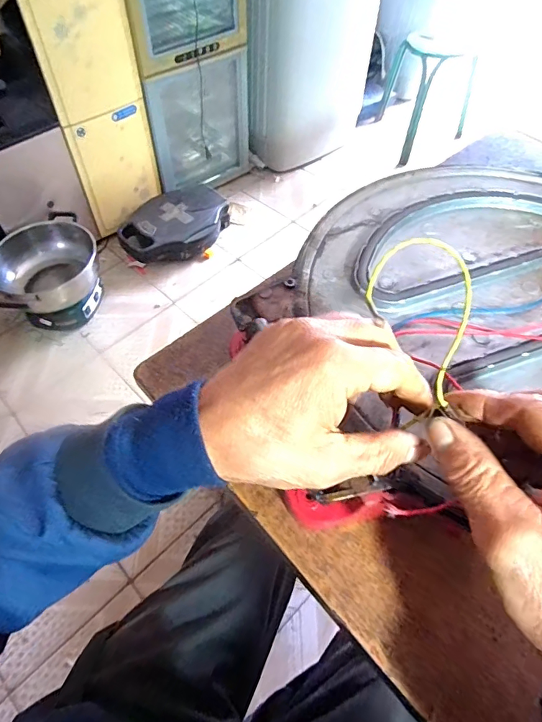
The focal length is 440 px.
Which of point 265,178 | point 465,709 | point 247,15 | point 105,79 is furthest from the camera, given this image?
point 265,178

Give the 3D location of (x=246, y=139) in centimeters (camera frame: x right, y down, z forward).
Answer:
(-10.7, -91.8, 180.4)

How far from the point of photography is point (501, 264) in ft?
1.207

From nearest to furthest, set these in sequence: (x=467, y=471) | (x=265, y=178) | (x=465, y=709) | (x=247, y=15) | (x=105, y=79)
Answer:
(x=467, y=471) → (x=465, y=709) → (x=105, y=79) → (x=247, y=15) → (x=265, y=178)

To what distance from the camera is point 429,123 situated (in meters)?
1.922

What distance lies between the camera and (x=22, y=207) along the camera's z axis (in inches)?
54.41

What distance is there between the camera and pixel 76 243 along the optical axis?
1.393 meters

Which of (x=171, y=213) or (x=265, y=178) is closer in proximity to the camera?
(x=171, y=213)

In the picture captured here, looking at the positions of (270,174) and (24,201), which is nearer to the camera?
(24,201)

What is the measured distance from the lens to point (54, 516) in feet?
0.792

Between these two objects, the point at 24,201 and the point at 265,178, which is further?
the point at 265,178

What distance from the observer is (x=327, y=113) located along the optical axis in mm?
1876

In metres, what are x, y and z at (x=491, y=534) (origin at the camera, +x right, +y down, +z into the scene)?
(0.094, 0.075, 0.204)

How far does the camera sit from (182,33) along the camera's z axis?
60.45 inches

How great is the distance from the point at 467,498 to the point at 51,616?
3.638 feet

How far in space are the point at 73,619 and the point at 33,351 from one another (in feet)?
2.551

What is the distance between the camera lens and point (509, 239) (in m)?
0.394

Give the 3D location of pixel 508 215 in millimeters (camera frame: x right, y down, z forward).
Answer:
(208, -130, 407)

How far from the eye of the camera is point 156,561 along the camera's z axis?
1081mm

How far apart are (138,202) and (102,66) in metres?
0.490

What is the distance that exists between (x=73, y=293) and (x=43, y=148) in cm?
45.9

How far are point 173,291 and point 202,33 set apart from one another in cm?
86.8

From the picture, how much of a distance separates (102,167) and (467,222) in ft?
4.706
